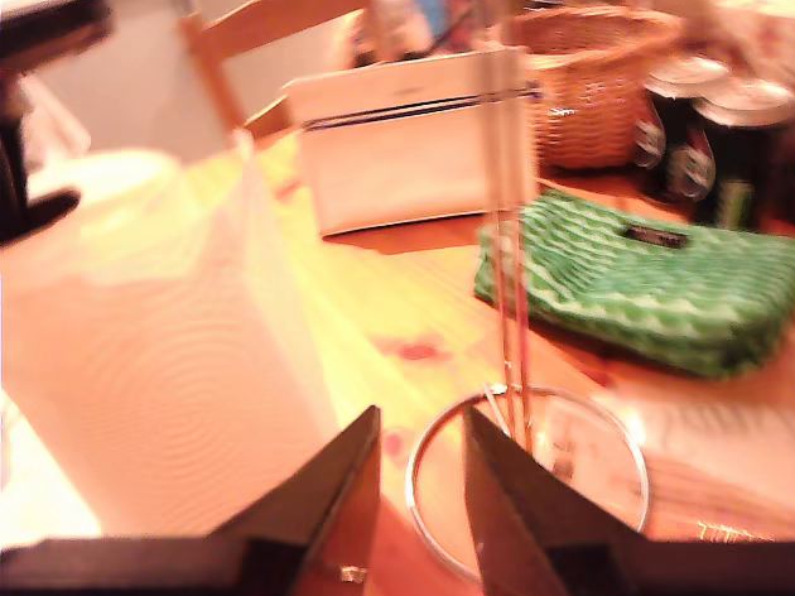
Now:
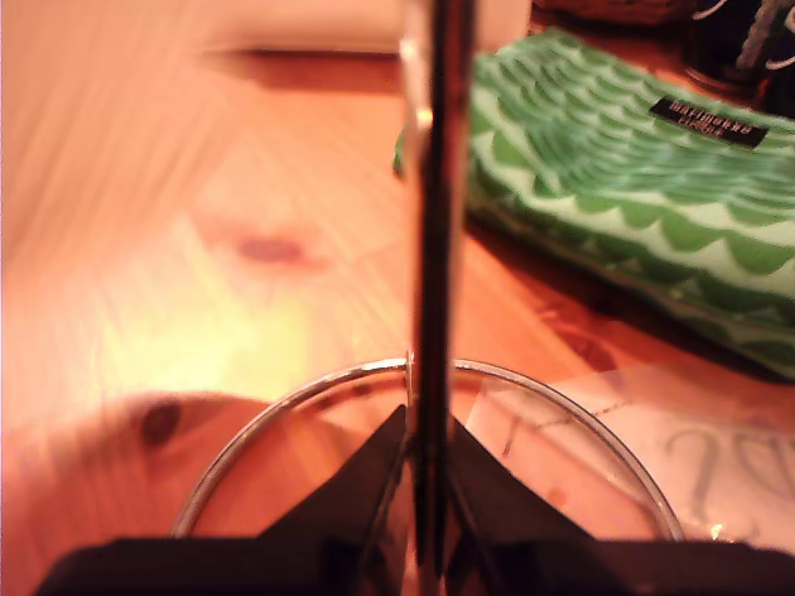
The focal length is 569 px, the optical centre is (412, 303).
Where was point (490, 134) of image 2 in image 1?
[529, 274]
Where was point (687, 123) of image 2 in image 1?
[642, 237]
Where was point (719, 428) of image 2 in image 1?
[674, 406]
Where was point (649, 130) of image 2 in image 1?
[619, 246]
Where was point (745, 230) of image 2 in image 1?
[662, 307]
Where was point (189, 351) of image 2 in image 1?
[395, 410]
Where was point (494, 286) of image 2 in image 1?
[545, 352]
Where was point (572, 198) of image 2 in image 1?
[578, 301]
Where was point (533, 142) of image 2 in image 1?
[551, 273]
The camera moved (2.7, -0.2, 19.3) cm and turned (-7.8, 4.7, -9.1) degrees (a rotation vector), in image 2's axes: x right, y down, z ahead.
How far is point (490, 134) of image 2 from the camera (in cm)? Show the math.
In image 1: (529, 274)
Lens distortion: small
Without the rotation = (529, 274) rotated by (7.8, -4.7, 9.1) degrees = (492, 212)
Disparity in y = 212 - 134 = 78 px
Pixels from centre = 212 - 303 = -91 px
Depth = (focal length * move down - pixels from centre * move ahead) / disparity = (569 * (-0.2) - (-91) * 19.3) / 78 = (-113.8 - (-1756.3)) / 78 = 1642.5 / 78 = 21.1 cm
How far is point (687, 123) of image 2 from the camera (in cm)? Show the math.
In image 1: (642, 237)
Lens distortion: small
Without the rotation = (642, 237) rotated by (7.8, -4.7, 9.1) degrees = (607, 194)
Disparity in x = 607 - 687 = -80 px
Pixels from centre = 607 - 412 = 195 px
Depth = (focal length * move right - pixels from centre * move ahead) / disparity = (569 * 2.7 - 195 * 19.3) / (-80) = (1536.3 - 3763.5) / (-80) = -2227.2 / (-80) = 27.8 cm
